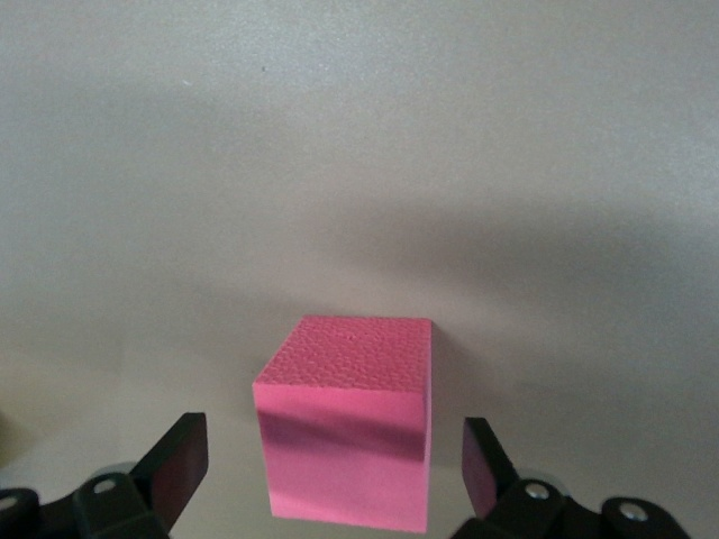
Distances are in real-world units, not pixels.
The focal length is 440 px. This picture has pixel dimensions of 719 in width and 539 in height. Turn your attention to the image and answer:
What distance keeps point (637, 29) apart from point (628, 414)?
15.7 cm

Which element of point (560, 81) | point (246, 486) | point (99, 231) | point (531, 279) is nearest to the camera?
point (560, 81)

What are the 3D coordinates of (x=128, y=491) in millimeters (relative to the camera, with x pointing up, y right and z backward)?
(-52, -56, -103)

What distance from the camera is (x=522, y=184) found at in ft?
0.57

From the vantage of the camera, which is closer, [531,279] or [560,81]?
[560,81]

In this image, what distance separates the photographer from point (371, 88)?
0.17 meters

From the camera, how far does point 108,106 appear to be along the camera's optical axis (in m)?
0.19

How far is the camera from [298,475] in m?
0.16

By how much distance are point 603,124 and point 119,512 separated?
7.53 inches

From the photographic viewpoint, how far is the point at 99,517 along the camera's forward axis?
3.60 inches

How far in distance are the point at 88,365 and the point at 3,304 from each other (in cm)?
5.4

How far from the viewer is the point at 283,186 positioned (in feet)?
0.62

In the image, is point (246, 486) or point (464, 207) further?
point (246, 486)

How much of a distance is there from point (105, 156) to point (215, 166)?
0.175ft

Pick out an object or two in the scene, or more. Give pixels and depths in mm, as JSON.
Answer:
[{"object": "magenta foam cube", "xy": [349, 432], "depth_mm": 152}]

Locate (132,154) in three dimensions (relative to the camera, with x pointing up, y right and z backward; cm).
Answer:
(5.4, -10.4, -19.4)

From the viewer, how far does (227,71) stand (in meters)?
0.18

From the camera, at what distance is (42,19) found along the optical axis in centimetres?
18.2
